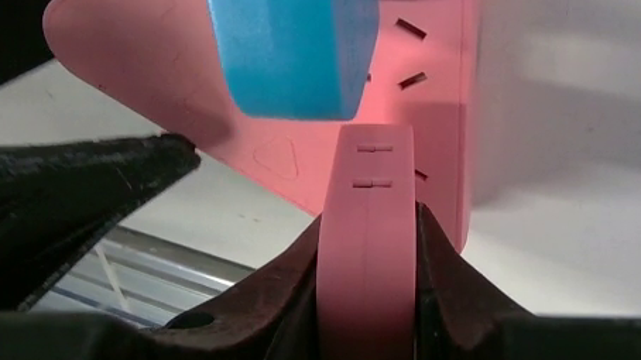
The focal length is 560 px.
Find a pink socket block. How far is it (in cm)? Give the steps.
Pixel: (366, 243)
Opposite edges: (316, 294), (415, 294)
Apparent size = 415 - 316 = 99 px
Physical size ≈ 1.6 cm
Depth = focal length · physical size / apparent size = 560 · 1.6 / 99 = 9.1 cm
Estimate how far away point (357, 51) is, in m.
0.106
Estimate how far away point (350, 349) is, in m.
0.092
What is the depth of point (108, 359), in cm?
3.8
